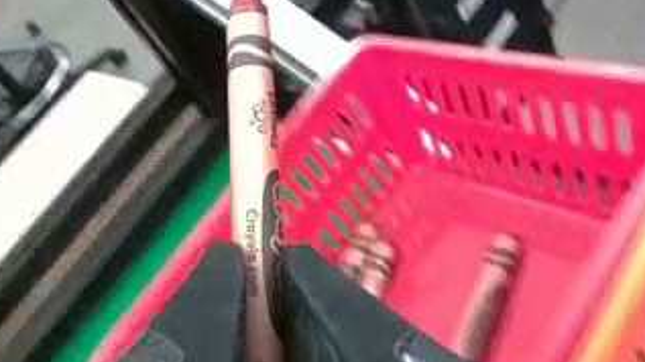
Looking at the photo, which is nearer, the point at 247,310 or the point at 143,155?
the point at 247,310

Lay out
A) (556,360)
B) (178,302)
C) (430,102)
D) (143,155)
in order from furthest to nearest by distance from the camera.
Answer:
(143,155), (430,102), (556,360), (178,302)

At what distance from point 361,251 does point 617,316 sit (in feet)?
0.359

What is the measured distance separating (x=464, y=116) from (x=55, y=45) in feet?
7.516

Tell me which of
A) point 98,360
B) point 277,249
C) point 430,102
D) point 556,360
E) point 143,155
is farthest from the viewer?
point 143,155

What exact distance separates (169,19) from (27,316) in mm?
152

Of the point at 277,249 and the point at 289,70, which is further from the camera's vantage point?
the point at 289,70

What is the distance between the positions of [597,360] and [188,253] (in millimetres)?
122

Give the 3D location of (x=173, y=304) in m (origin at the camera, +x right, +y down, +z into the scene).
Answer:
(-0.019, 0.015, 0.081)

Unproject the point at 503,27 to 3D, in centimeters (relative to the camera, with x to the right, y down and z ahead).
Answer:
(11.3, -9.9, 44.7)

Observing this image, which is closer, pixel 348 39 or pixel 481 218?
pixel 481 218

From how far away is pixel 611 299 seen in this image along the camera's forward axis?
5.92 inches

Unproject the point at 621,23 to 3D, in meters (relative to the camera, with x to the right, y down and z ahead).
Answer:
(0.503, -0.272, 1.228)

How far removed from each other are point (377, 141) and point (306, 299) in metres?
0.175

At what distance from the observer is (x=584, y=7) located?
1.282m

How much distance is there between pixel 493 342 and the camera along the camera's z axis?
8.59 inches

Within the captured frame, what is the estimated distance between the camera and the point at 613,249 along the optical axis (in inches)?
6.20

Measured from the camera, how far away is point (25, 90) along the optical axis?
6.624 feet

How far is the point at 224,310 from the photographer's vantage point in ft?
0.260

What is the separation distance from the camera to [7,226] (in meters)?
0.378

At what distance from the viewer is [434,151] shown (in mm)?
257

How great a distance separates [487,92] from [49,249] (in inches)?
8.69

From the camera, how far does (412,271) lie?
241mm
